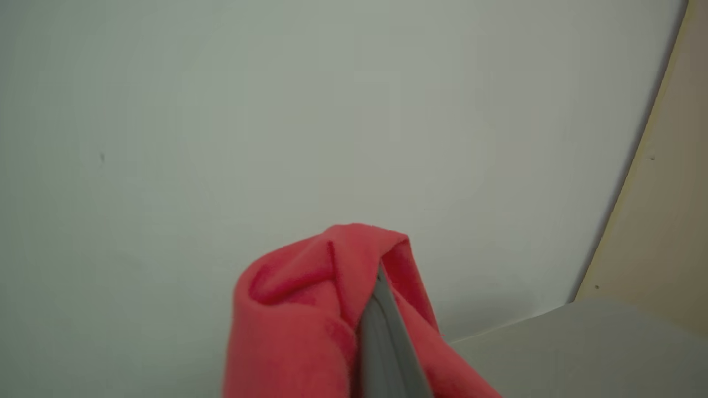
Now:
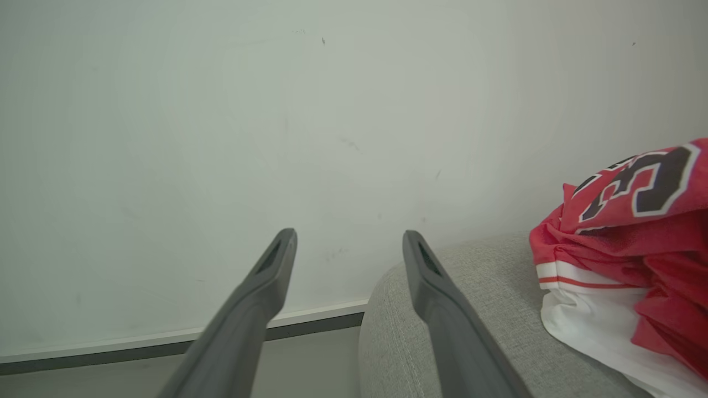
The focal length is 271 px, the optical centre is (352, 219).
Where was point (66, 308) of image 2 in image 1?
out of view
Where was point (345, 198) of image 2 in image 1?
[171, 332]
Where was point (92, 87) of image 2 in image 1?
out of view
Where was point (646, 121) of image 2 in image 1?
[477, 265]
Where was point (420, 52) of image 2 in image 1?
[265, 199]
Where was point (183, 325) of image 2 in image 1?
out of view
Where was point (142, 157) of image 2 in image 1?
out of view
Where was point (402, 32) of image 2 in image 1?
[245, 178]
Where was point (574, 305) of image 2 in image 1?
out of view
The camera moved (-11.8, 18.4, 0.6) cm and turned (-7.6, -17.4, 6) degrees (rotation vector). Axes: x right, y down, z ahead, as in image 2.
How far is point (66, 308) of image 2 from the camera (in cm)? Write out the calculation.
Match in image 1: out of view, so can't triangulate
Depth by eye ≈ 55.5 cm
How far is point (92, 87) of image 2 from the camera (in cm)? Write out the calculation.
Match in image 1: out of view, so can't triangulate
Depth by eye ≈ 40.0 cm
